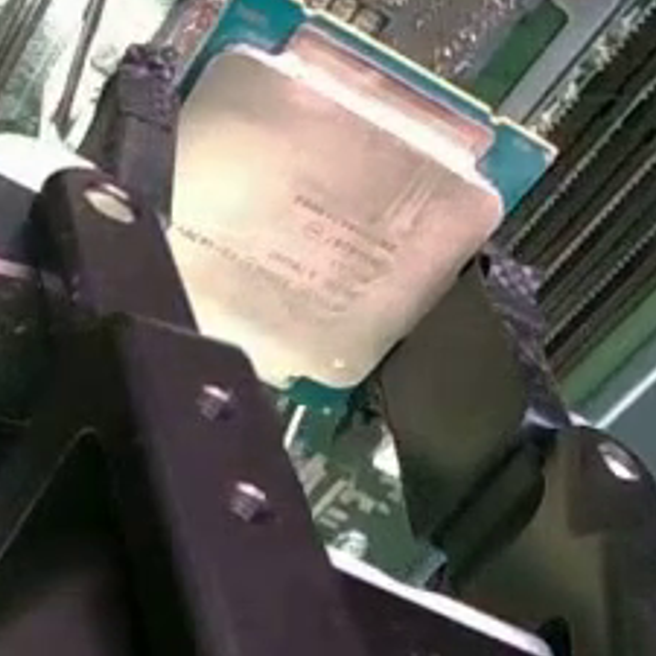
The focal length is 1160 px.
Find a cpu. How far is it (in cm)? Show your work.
Location: (342, 196)
Edges: (177, 117), (447, 285)
Span in pixels = √((447 − 177)² + (285 − 117)²) = 318 px
Real span ≈ 4.2 cm
Distance = focal length × real span ÷ span in pixels = 1160 × 4.2 ÷ 318 = 15.3 cm
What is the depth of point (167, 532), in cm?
7.3
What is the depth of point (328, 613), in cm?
7.3
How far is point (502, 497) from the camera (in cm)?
12.5
